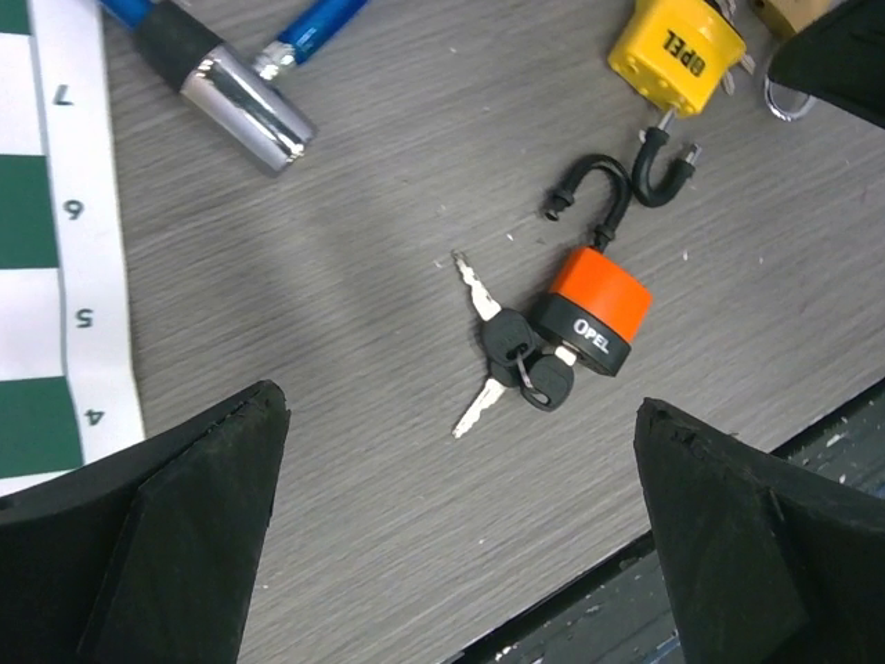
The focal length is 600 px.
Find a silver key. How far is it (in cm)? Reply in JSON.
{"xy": [486, 305], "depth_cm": 25.7}
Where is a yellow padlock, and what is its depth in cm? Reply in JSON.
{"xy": [676, 49], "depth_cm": 24.6}
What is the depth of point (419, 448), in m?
0.262
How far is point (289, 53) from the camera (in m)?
0.206
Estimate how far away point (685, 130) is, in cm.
28.4
